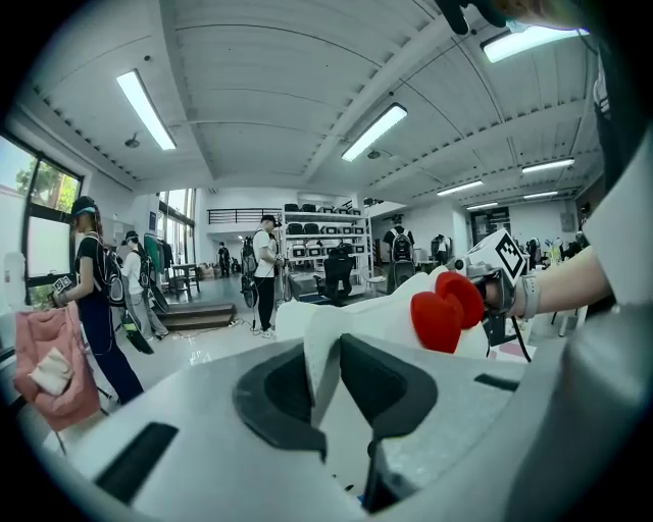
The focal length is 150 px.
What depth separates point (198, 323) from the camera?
6.653 ft

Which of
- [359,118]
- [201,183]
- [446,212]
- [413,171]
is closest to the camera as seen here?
[359,118]

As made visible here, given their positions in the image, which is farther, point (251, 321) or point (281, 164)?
point (281, 164)

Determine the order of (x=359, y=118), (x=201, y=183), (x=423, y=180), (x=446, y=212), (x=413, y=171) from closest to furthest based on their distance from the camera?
(x=359, y=118) < (x=201, y=183) < (x=413, y=171) < (x=423, y=180) < (x=446, y=212)

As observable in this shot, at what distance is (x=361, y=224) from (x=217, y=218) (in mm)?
4468

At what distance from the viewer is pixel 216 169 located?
2438 mm

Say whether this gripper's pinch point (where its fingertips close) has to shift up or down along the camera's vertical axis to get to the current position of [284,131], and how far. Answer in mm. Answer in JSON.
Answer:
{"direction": "up", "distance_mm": 1979}

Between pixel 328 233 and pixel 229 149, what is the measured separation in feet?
7.960

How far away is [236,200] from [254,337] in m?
4.472

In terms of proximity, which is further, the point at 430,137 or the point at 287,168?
the point at 287,168

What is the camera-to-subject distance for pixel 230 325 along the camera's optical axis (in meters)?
2.180

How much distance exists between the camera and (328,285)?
2.481 metres

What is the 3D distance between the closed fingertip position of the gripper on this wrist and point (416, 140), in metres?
3.264

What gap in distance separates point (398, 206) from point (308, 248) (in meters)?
3.660

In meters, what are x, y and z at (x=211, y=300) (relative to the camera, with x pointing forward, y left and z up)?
(2.922, 2.596, -0.882)

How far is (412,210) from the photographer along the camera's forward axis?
4.895 m

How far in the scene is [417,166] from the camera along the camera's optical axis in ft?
9.003

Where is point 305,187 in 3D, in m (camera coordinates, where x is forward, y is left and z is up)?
(3.447, 0.531, 1.766)

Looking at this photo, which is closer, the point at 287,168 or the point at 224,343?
the point at 224,343

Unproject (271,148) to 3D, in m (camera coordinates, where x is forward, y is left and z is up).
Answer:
(2.201, 0.953, 1.924)

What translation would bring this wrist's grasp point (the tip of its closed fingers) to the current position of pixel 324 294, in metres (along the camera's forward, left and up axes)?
(2.405, 0.056, -0.498)

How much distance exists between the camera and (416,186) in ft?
13.025

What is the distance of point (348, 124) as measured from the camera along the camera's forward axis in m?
1.625

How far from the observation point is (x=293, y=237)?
111.51 inches

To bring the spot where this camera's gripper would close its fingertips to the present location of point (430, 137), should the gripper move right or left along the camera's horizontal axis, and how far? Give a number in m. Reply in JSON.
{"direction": "right", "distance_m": 1.722}

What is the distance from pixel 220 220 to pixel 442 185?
7.006 meters

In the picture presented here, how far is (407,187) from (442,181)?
3.354ft
